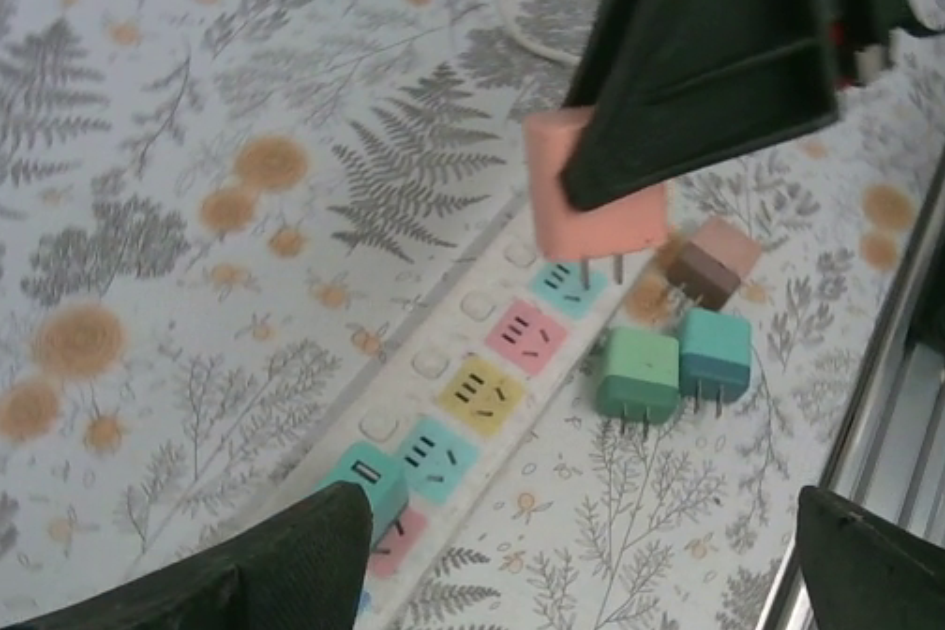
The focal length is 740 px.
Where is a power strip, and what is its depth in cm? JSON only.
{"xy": [516, 321], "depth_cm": 39.2}
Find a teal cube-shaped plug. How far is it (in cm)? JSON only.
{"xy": [638, 385], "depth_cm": 39.8}
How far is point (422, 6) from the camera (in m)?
0.506
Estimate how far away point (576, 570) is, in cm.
38.0
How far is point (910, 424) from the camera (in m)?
0.452
